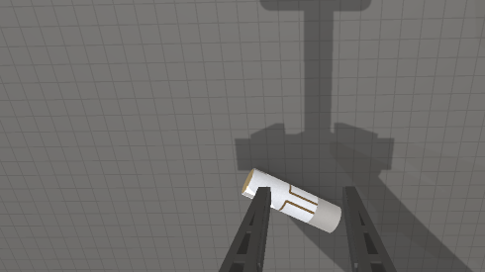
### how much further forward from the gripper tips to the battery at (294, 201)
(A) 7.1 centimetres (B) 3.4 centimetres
A

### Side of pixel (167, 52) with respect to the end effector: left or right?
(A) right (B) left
B

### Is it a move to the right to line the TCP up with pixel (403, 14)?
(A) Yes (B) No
A

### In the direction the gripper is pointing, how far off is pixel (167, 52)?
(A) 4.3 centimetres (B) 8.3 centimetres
B

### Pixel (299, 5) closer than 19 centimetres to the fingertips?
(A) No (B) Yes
B

